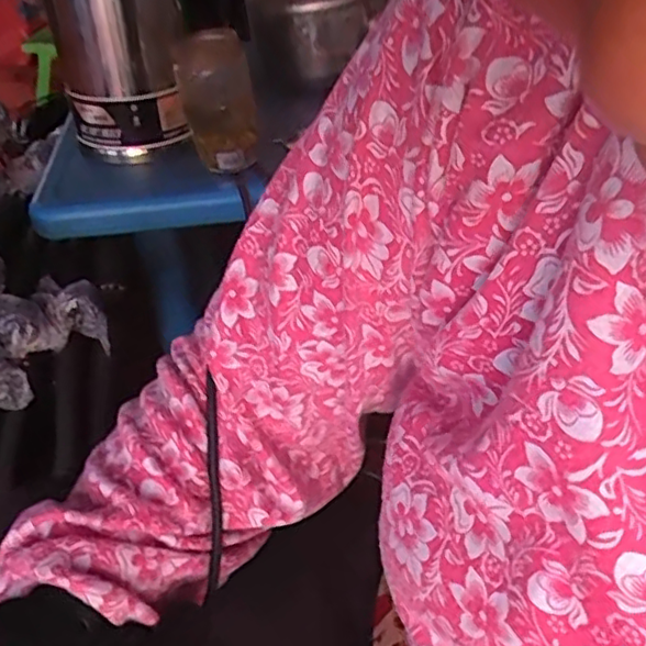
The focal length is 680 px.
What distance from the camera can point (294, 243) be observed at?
0.968 feet

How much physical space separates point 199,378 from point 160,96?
533 millimetres

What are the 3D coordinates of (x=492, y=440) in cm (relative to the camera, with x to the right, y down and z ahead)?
(5.5, 3.8, 21.9)

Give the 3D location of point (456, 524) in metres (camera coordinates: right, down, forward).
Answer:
(0.050, 0.075, 0.253)

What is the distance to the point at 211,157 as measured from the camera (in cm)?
75.6

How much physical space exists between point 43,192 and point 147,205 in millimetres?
121

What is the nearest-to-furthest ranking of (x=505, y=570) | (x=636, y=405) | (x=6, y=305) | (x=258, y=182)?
(x=636, y=405)
(x=505, y=570)
(x=6, y=305)
(x=258, y=182)

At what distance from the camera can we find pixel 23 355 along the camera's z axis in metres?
0.678

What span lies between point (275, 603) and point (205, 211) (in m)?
0.443

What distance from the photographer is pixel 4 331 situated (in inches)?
25.85

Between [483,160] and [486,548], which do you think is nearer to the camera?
[483,160]

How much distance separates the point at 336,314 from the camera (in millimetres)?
300

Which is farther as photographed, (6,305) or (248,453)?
(6,305)

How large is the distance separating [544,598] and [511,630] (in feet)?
0.065

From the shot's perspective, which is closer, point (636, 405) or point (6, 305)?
point (636, 405)

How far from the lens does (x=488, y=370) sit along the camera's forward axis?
249 millimetres

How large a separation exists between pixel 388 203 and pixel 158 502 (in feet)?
0.584

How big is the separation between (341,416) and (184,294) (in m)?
0.636

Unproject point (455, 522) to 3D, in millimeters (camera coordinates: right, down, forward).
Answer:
(49, 74, 254)

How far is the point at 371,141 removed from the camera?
0.832 feet

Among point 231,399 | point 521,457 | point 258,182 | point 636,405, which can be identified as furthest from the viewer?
point 258,182

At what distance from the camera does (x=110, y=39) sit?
2.466ft

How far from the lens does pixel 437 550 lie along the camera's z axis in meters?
0.256
